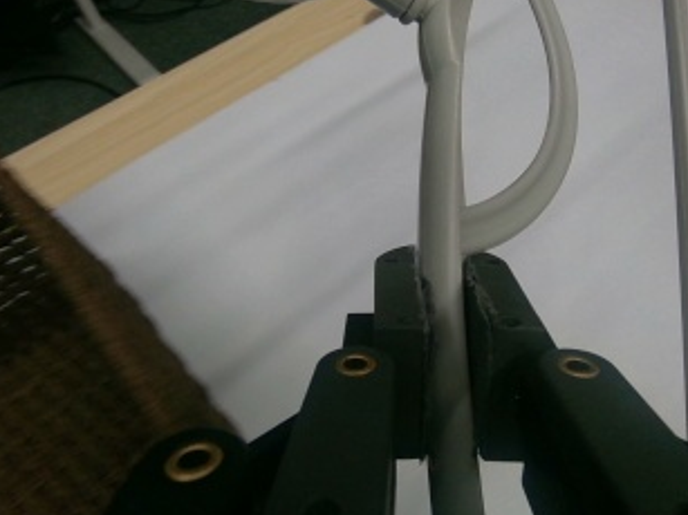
how far away is pixel 274,377 from the camera in this shot
Answer:
30.1 cm
Does the camera see pixel 563,251 from a shorter distance than pixel 444,233? Write 1 for yes and 0 for no.
Answer:
0
What's the distance from my viewpoint to pixel 608,245?
Answer:
32.5 cm
Which of pixel 487,216 and pixel 319,54 is at the front, depth-wise?
Answer:
Pixel 487,216
What is the Euclidean distance between pixel 487,216 and pixel 482,352?
Answer:
3.9 cm
